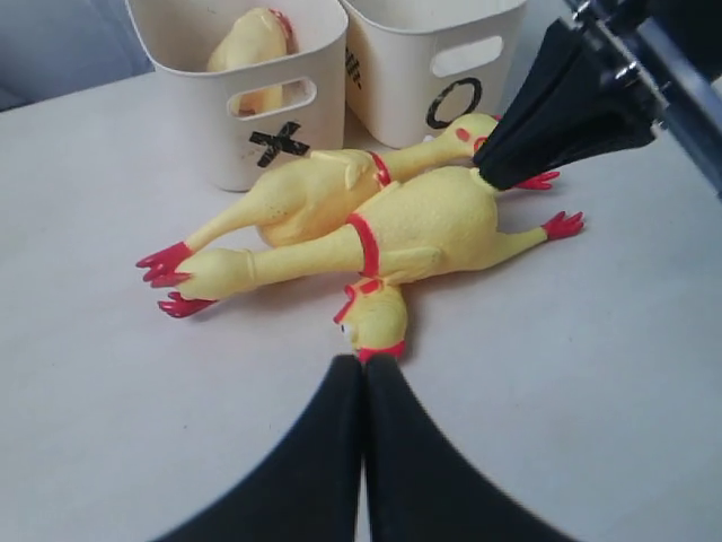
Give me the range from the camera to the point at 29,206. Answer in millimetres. 556 mm from the camera.
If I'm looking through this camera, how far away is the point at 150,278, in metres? About 0.422 m from the camera.
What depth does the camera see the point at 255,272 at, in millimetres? 419 mm.
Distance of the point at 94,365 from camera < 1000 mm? yes
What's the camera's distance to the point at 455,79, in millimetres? The depth is 542 mm.
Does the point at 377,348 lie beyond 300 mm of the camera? yes
